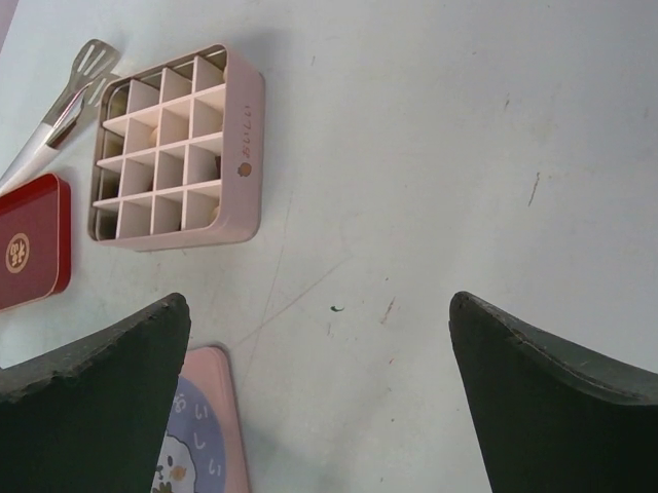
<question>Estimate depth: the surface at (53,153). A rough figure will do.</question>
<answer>60 cm</answer>
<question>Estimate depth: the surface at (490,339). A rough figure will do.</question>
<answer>11 cm</answer>
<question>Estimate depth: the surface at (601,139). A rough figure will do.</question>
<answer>31 cm</answer>
